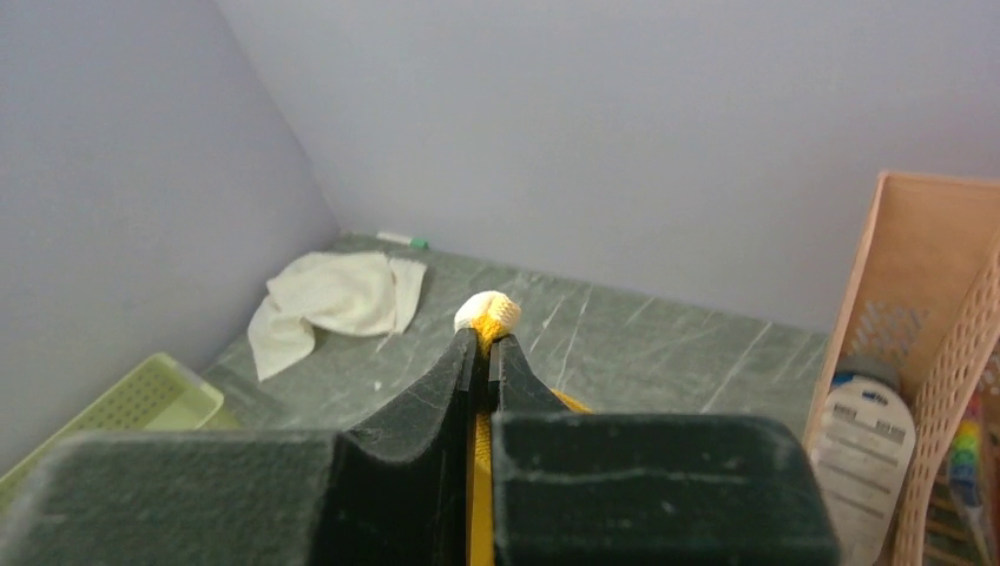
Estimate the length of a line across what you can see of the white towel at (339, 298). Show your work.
Real size ≈ 31.3 cm
Edge pixels: (248, 330), (424, 269)
Size in the image = √((424 − 248)² + (330 − 269)²) = 186 px
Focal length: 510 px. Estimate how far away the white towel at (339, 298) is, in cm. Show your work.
Distance from the camera = focal length × real size ÷ size in the image = 510 × 31.3 ÷ 186 = 85.8 cm
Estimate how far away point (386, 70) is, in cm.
69.0
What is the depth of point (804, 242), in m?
0.55
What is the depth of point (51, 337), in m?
0.68
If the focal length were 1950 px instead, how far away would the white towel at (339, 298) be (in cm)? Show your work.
Distance from the camera = focal length × real size ÷ size in the image = 1950 × 31.3 ÷ 186 = 328.1 cm
